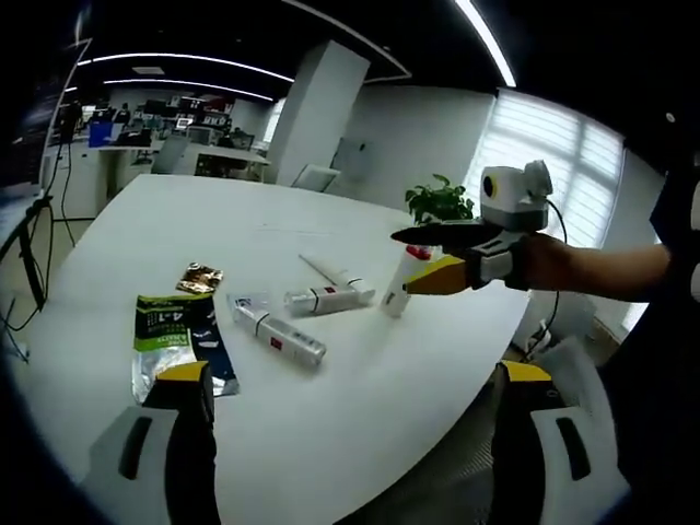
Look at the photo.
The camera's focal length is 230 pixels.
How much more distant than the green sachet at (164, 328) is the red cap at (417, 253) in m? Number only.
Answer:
0.167
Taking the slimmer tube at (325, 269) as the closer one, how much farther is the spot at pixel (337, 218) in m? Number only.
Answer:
0.414
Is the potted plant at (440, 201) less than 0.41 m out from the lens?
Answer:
No.
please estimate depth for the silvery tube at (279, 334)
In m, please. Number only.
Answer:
0.245
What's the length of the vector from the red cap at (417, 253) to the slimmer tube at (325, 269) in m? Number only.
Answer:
0.198
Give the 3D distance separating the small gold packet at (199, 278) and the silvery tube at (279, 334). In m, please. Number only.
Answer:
0.174
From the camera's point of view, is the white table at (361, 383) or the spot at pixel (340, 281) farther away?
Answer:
spot at pixel (340, 281)
